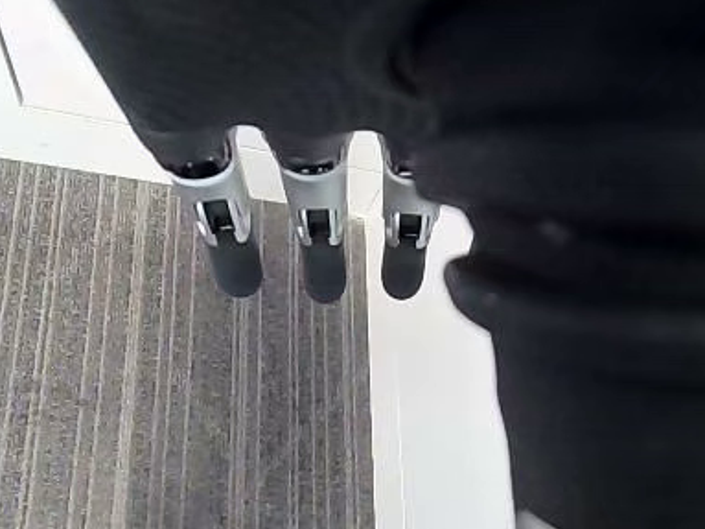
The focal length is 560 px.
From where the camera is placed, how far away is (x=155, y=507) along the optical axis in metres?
0.506

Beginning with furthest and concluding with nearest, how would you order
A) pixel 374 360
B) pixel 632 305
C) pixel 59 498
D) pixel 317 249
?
1. pixel 374 360
2. pixel 59 498
3. pixel 317 249
4. pixel 632 305

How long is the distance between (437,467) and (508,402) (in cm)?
48.0

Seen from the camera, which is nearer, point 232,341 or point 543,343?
point 543,343

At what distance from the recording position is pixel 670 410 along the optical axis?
0.182 ft

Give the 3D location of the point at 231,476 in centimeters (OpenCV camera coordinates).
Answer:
(-11.6, 20.5, 53.0)

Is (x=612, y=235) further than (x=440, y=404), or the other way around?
(x=440, y=404)

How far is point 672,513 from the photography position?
5.5 centimetres

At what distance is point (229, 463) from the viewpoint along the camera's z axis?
534 millimetres

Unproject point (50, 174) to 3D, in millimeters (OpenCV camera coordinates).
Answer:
(-291, -85, 593)

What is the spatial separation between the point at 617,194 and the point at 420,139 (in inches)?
1.11

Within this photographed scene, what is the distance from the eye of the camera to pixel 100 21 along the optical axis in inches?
3.00

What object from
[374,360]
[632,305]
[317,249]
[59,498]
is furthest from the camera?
[374,360]

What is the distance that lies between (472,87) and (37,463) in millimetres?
561

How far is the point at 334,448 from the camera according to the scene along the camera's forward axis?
563 mm

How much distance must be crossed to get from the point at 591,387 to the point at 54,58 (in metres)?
0.562

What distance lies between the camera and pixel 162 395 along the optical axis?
54.3 cm

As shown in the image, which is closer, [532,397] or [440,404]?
[532,397]

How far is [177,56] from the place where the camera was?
7.9 centimetres

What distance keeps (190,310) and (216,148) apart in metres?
0.466

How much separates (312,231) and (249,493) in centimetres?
42.3

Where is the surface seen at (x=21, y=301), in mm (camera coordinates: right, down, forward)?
(-302, 36, 545)

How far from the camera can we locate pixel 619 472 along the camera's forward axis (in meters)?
0.057
